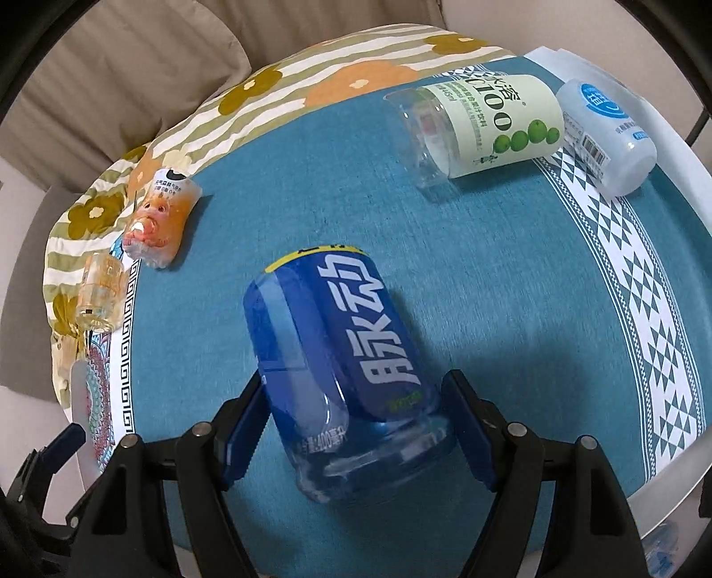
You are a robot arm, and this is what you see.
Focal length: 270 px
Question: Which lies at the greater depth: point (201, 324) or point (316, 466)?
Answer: My answer is point (201, 324).

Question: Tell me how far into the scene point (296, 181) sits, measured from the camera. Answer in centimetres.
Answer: Depth: 19.8 centimetres.

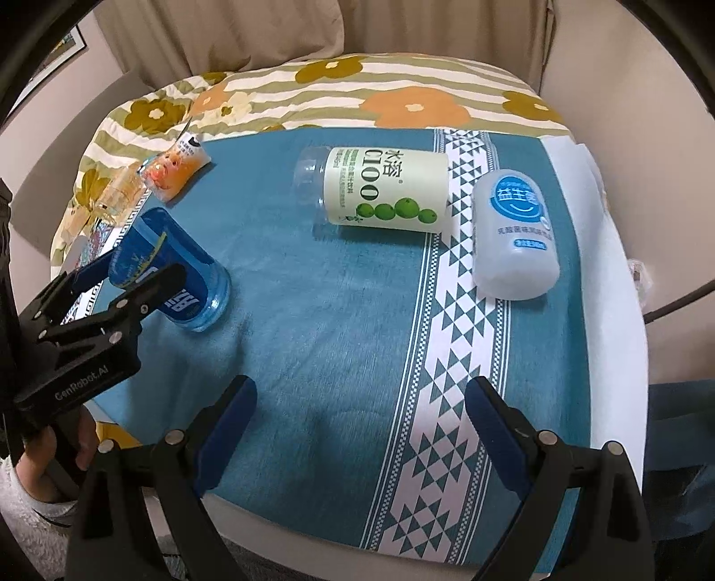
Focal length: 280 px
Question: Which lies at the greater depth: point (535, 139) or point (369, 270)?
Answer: My answer is point (535, 139).

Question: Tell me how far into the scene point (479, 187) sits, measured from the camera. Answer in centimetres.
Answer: Depth: 16.4 centimetres.

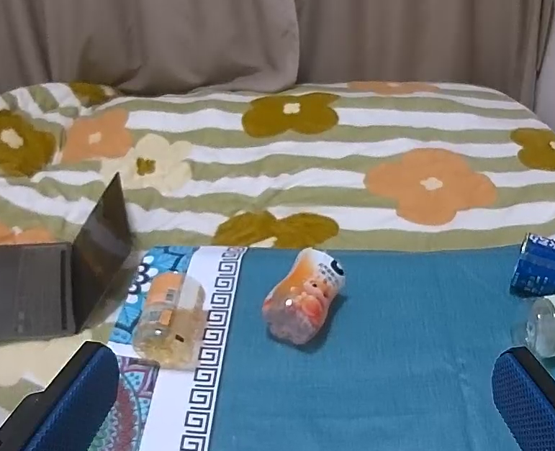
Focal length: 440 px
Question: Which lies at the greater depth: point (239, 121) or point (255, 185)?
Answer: My answer is point (239, 121).

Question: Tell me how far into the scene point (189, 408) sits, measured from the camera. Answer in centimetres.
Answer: Depth: 37.9 centimetres.

